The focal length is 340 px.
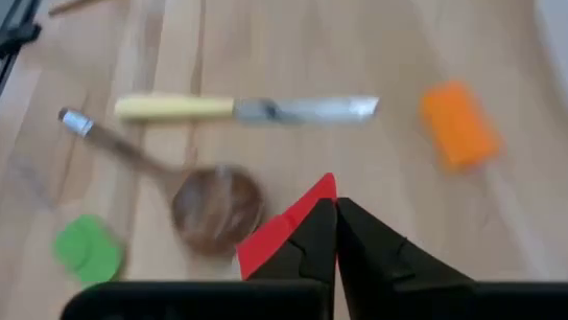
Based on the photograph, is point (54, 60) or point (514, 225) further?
point (54, 60)

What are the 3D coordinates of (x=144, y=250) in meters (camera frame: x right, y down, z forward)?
(-0.095, 0.062, 0.236)

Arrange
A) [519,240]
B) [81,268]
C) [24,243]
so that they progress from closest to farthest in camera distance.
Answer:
[519,240], [81,268], [24,243]

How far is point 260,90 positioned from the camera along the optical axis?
27.1 centimetres

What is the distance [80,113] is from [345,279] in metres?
0.315

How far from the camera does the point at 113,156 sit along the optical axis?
0.926 ft

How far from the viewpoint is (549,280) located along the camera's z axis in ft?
0.536

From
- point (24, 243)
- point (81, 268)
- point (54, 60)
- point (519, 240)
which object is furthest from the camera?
point (54, 60)

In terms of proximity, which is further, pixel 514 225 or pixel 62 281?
pixel 62 281

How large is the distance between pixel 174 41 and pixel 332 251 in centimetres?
31.3

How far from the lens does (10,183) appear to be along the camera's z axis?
0.301m

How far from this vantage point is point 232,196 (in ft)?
0.707

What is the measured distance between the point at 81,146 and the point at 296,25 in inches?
8.36

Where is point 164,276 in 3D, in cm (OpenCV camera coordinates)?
(-7.7, 7.5, 22.3)

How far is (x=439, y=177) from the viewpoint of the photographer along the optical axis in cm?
20.2

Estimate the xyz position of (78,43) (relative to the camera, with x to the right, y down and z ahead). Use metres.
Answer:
(-0.222, -0.126, 0.372)

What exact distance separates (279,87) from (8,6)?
43.1 centimetres

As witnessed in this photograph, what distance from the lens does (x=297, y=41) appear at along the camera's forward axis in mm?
284

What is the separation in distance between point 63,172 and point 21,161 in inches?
2.13

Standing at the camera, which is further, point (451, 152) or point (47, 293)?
point (47, 293)

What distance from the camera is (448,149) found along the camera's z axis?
204mm

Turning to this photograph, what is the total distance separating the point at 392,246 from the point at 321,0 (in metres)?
0.279

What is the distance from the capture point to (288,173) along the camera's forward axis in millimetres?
231
